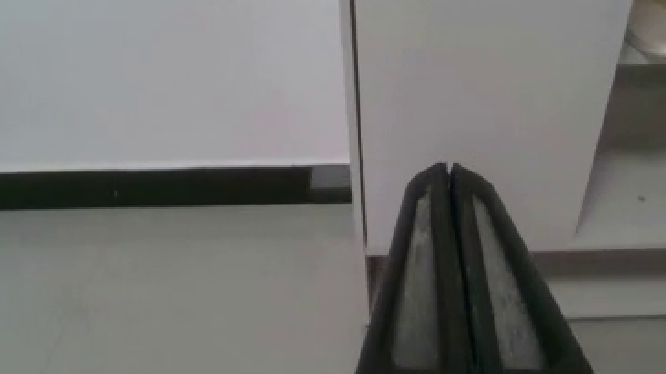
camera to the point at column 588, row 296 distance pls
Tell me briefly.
The point at column 588, row 296 sits about 0.728 m away.
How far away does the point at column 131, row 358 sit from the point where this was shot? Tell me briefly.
About 0.745 m from the camera.
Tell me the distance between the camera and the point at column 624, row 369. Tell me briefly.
Estimated at 0.669 m.
